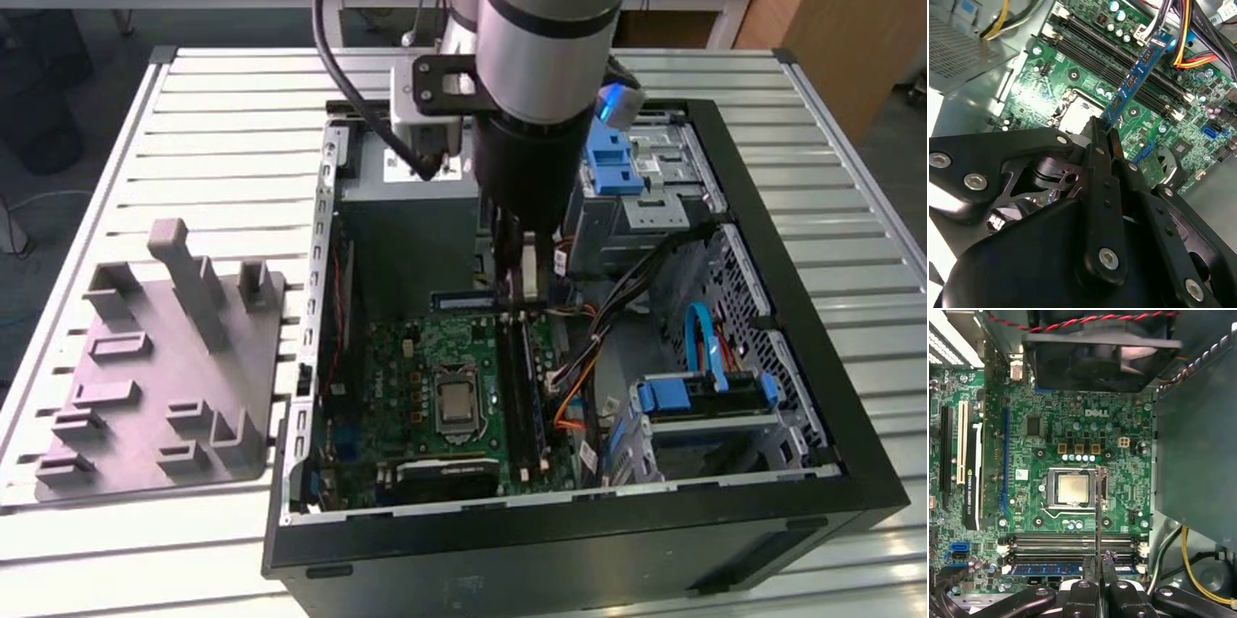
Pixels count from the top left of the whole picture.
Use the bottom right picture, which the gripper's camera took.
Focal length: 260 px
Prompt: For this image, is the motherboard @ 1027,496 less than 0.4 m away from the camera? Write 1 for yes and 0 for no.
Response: 1

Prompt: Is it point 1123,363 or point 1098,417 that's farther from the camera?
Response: Looks like point 1098,417.

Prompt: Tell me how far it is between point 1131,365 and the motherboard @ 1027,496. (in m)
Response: I get 0.17 m.

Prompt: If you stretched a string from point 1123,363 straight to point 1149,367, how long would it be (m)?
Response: Straight line: 0.02 m.

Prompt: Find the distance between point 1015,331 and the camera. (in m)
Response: 0.19 m, roughly.

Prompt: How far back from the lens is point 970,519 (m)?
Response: I'd estimate 0.21 m.

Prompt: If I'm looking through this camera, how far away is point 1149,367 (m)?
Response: 0.20 m from the camera.

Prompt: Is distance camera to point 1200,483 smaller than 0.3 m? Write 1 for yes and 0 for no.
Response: 1

